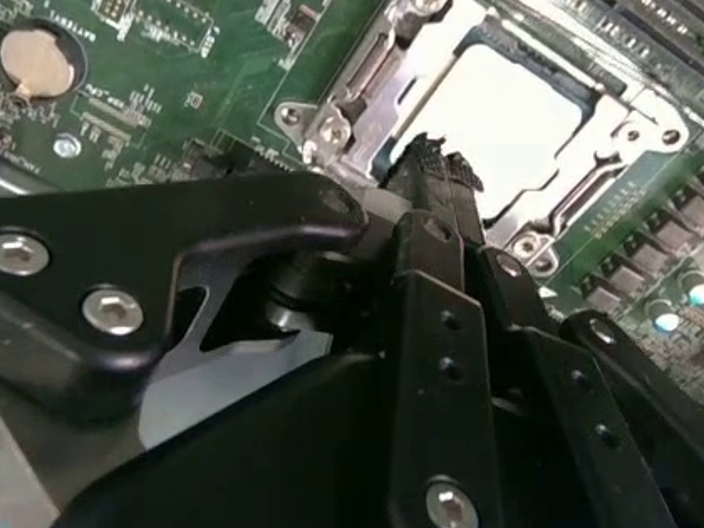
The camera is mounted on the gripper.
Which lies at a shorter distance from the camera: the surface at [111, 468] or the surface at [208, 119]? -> surface at [111, 468]
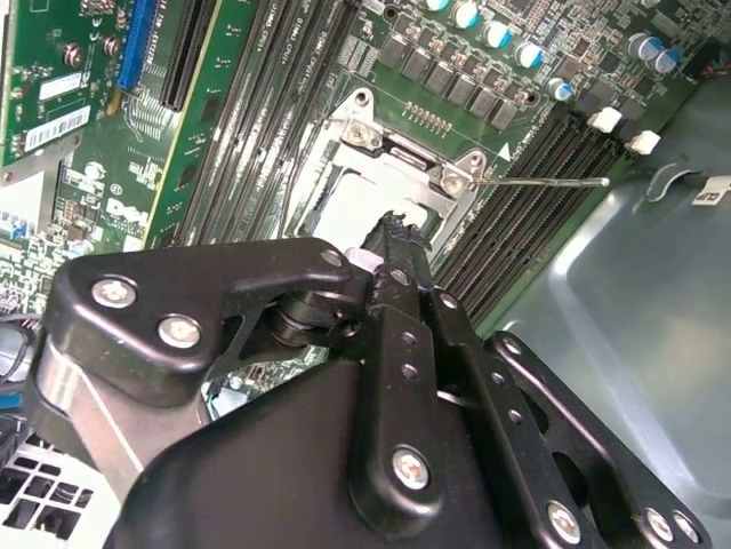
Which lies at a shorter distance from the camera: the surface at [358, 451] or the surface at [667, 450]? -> surface at [358, 451]
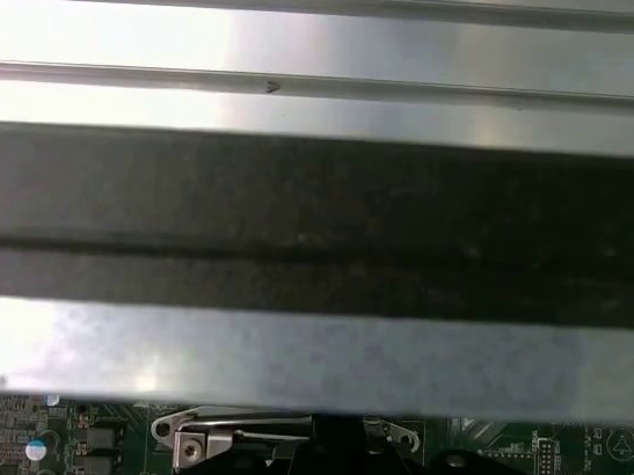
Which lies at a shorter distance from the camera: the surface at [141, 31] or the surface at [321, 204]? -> surface at [321, 204]
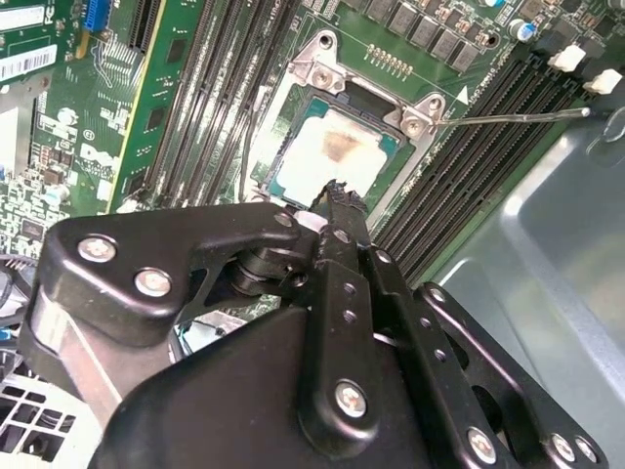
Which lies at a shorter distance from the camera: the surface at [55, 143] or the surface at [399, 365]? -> surface at [399, 365]
